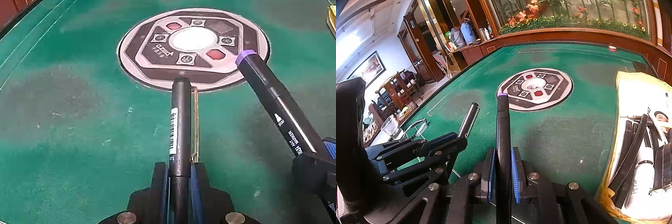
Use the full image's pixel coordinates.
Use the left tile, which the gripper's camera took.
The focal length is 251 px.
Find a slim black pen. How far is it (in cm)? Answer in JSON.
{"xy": [180, 124], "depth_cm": 13.0}
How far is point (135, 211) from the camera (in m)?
0.088
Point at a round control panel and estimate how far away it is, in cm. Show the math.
Position in the image: (195, 51)
Edge pixels: (118, 48), (269, 50)
Size in pixels = √((269 - 118)² + (50 - 48)²) = 151 px
Physical size ≈ 19.5 cm
Distance from the camera = focal length · physical size / size in pixels = 251 · 19.5 / 151 = 32.4 cm
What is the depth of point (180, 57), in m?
0.293
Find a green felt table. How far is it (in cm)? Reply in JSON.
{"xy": [58, 116], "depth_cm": 24.4}
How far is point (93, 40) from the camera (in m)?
0.345
